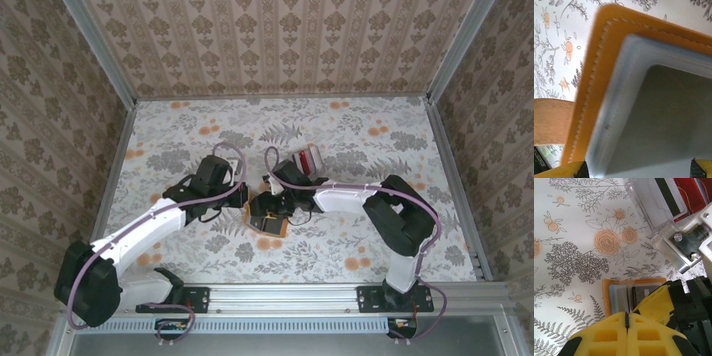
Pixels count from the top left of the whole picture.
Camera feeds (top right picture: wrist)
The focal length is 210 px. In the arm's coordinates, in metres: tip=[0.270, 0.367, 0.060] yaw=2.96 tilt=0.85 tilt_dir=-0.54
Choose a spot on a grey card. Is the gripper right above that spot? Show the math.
Grey card: pixel (668, 127)
Going straight down, the gripper lands at: (641, 169)
Offset right in the picture ≈ 0.012 m
Offset up in the picture ≈ 0.022 m
Picture right, in the arm's axes = (cos(yaw), sin(yaw)) = (cos(2.96), sin(2.96)) = (-0.984, 0.181)
Picture up, in the arm's axes = (-sin(yaw), cos(yaw)) = (-0.181, -0.984)
Move = offset right × picture right + offset up × picture up = 0.012 × (-0.984, 0.181) + 0.022 × (-0.181, -0.984) = (-0.016, -0.019) m
New position = tip + move = (0.270, 0.367) + (-0.016, -0.019) = (0.254, 0.348) m
Distance to move = √((-0.016)² + (-0.019)²) = 0.025 m
Lined up (within 0.02 m)? 0.025 ≥ 0.02, so no
